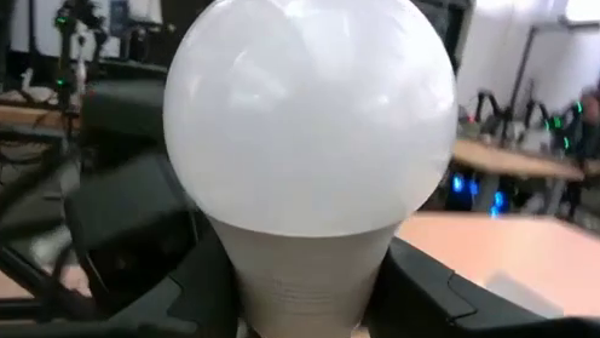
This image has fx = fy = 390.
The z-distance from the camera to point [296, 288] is 0.08 meters.
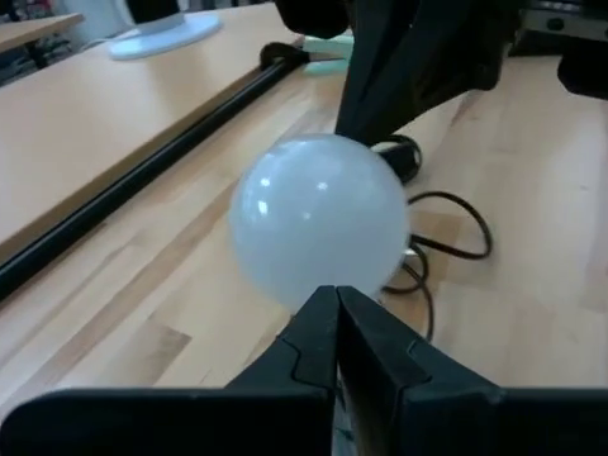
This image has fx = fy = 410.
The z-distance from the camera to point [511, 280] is 0.27 meters.
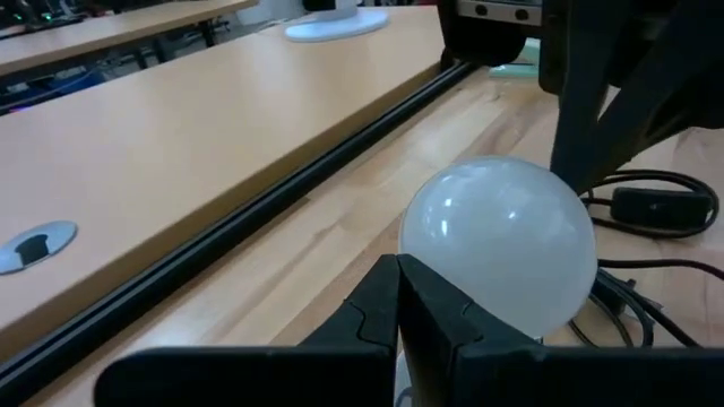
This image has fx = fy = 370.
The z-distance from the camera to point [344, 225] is 0.33 meters.
